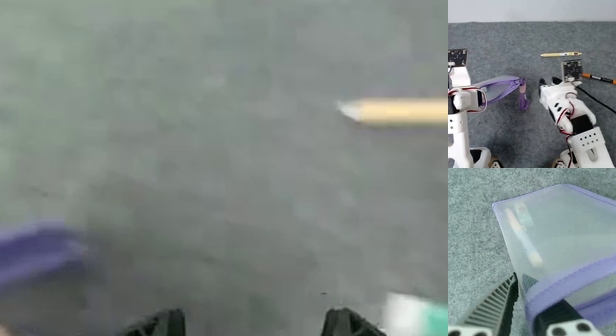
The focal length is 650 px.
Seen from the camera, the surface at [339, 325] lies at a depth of 119 mm.
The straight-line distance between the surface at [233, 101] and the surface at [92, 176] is 84 mm.
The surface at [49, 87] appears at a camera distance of 380 mm.
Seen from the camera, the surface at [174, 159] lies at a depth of 329 mm.
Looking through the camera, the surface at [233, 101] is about 345 mm away.
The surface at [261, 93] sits 344 mm from the camera.
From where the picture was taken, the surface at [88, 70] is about 382 mm away.
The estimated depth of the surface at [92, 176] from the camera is 333 mm.
